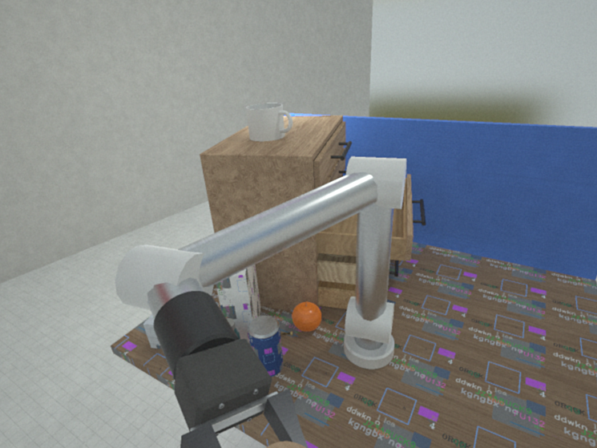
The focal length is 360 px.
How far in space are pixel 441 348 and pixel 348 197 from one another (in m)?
0.48

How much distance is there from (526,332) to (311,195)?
66.3cm

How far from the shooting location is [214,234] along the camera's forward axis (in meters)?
0.49

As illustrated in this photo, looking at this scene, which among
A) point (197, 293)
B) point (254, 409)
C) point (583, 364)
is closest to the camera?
point (254, 409)

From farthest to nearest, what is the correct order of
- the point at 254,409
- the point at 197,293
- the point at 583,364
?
the point at 583,364, the point at 197,293, the point at 254,409

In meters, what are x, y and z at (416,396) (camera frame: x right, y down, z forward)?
(0.233, 0.342, 0.707)

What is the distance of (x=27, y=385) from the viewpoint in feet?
5.85

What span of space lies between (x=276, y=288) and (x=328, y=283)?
173 millimetres

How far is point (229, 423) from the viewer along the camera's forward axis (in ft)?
1.03

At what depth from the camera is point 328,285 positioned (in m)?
1.02

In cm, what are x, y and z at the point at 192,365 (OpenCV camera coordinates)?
(-9.8, 13.1, 32.6)

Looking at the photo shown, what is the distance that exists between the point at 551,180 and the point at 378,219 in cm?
68.9

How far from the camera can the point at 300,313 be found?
0.85m

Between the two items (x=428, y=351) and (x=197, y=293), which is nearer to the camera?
(x=197, y=293)

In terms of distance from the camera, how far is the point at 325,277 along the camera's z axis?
90.0cm

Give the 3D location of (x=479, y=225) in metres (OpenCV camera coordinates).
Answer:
(0.579, 0.006, 1.156)

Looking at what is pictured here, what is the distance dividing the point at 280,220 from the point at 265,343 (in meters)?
0.32

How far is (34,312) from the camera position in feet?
7.56

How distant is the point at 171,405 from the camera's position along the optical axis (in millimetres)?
1648

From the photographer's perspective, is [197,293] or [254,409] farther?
[197,293]

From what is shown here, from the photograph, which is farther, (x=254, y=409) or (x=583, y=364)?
(x=583, y=364)

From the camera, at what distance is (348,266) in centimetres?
86.7

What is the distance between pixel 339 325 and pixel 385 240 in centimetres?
33.8
